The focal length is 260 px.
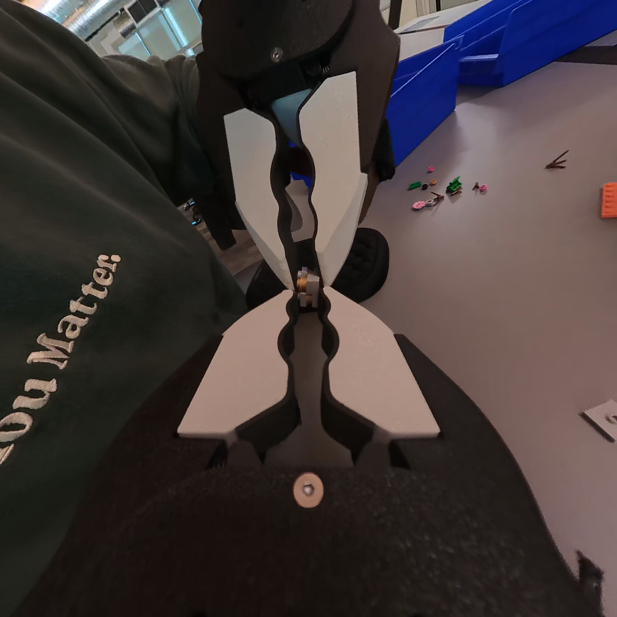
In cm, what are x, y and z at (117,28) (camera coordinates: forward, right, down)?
(446.6, -330.1, -482.6)

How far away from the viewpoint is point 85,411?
0.453ft

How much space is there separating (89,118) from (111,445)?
0.27m

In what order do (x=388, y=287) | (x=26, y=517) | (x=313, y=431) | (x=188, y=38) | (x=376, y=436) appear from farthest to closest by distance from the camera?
1. (x=188, y=38)
2. (x=388, y=287)
3. (x=313, y=431)
4. (x=26, y=517)
5. (x=376, y=436)

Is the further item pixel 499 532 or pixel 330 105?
pixel 330 105

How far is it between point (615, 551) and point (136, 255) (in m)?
0.31

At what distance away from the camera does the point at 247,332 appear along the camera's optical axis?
0.316ft

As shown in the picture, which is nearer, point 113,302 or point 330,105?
point 330,105

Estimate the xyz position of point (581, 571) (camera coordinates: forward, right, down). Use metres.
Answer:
(0.111, 0.117, 0.113)

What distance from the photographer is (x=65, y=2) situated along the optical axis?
3.78m

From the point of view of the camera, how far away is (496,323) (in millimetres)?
199

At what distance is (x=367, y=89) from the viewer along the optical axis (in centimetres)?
10.9

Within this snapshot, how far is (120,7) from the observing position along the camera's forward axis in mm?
4330

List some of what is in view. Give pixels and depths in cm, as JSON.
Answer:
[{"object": "bench", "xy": [484, 300], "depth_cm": 21.5}]

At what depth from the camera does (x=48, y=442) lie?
123mm

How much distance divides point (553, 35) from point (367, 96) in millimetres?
630

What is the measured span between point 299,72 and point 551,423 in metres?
0.23

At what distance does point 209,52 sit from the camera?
0.402 feet
